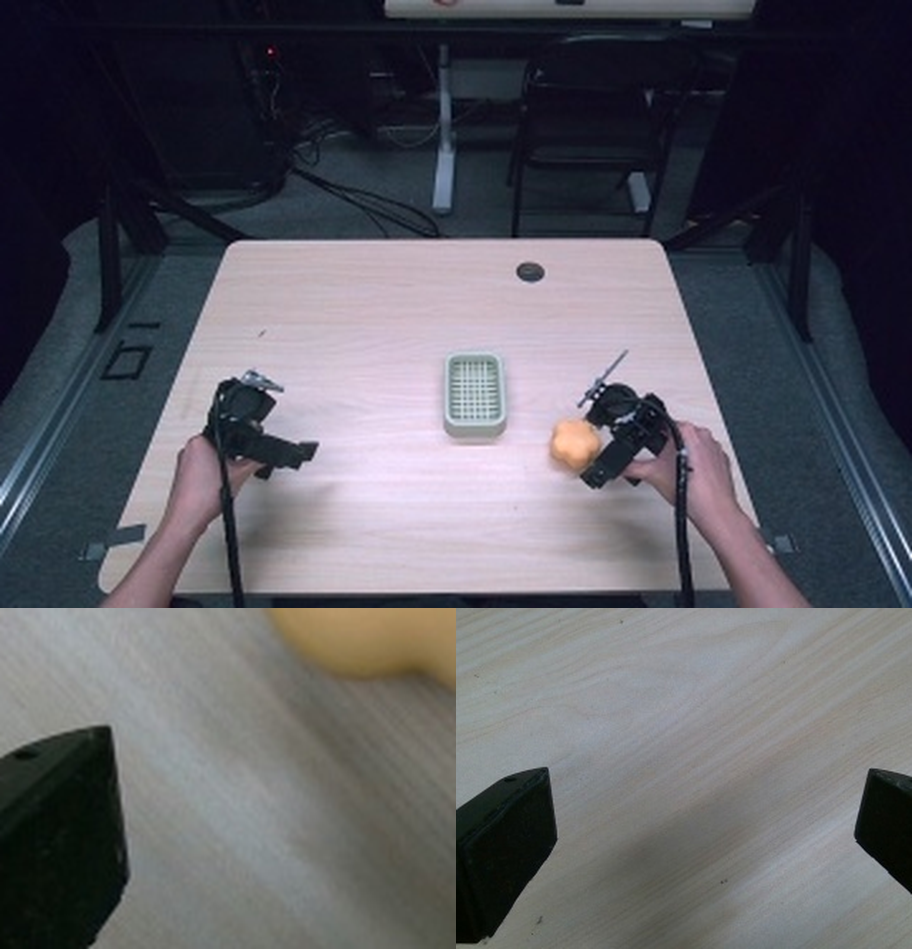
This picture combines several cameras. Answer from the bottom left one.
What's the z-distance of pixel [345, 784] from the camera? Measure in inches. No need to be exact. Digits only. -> 5
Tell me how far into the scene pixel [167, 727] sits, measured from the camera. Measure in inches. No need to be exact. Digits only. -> 5
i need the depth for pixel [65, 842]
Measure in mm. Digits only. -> 83
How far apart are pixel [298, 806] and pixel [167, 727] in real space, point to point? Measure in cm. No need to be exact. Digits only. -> 3
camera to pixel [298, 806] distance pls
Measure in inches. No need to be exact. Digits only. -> 5
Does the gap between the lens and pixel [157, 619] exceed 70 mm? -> yes
